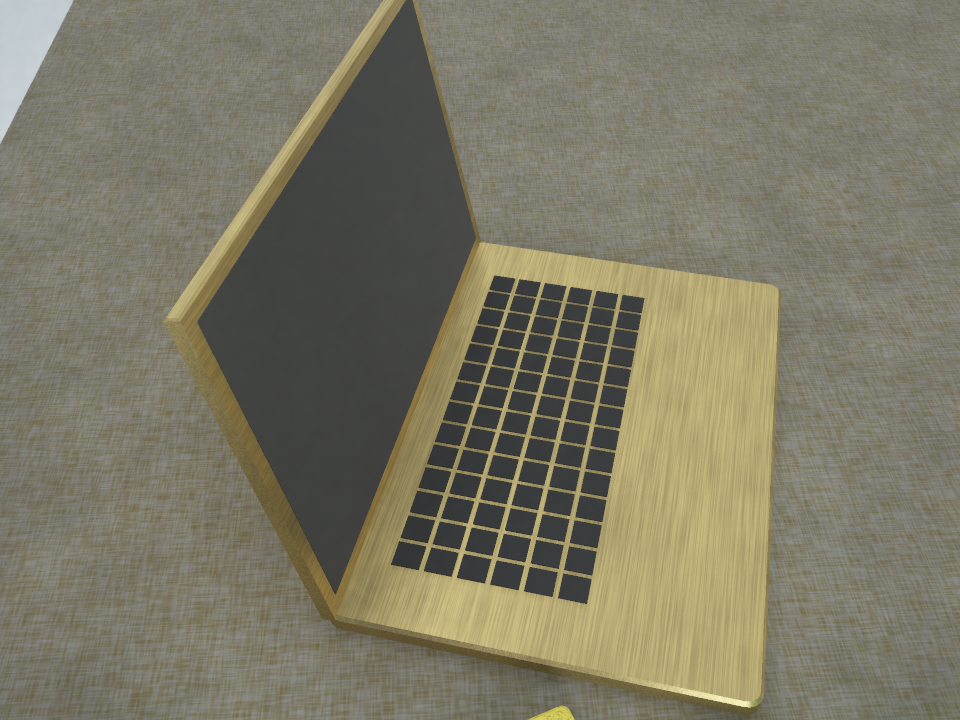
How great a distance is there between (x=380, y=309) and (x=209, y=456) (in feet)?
0.490

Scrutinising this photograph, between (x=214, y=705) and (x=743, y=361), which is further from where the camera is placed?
(x=743, y=361)

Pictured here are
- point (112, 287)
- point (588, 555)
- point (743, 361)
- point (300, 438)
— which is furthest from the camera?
point (112, 287)

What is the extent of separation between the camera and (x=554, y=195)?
86.9cm

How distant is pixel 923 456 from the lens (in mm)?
663

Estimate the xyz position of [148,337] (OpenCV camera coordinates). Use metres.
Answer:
(-0.235, -0.016, 0.741)

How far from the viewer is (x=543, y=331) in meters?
0.728

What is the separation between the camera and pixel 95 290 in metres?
0.779

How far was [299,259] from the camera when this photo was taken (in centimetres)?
52.7

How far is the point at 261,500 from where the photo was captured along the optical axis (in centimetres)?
50.4

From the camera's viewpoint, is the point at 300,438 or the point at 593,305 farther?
the point at 593,305

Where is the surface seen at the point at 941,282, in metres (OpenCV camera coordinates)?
(0.347, -0.058, 0.789)

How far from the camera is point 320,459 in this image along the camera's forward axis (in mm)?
547

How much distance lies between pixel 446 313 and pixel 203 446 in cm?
18.7

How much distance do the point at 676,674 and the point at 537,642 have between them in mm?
73

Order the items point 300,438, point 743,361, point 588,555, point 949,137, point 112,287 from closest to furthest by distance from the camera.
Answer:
point 300,438 → point 588,555 → point 743,361 → point 112,287 → point 949,137

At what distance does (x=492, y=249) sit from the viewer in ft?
2.613

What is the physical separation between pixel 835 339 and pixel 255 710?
46.3 centimetres

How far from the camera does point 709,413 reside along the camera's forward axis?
0.673 m

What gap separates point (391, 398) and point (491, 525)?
9.9 centimetres

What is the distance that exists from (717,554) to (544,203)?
1.205 feet

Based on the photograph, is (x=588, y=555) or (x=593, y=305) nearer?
(x=588, y=555)

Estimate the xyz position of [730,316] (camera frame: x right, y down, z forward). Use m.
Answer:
(0.177, -0.031, 0.742)
